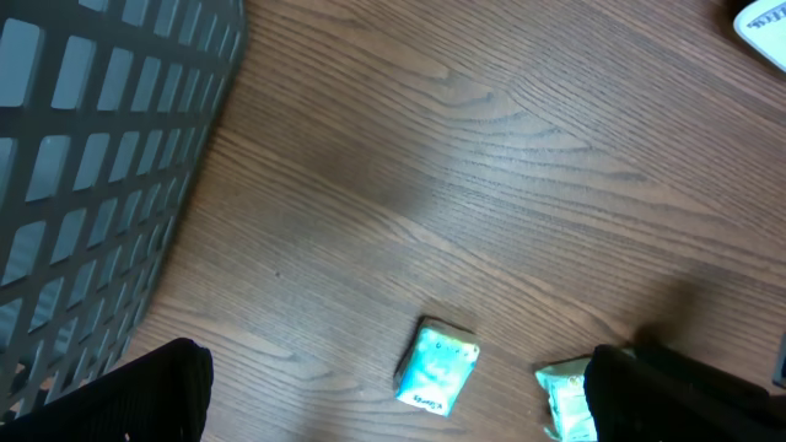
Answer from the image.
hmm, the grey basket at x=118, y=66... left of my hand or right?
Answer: left
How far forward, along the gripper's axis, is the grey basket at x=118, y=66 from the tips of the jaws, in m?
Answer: 0.099
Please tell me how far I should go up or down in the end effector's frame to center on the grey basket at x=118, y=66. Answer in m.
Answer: 0.058 up
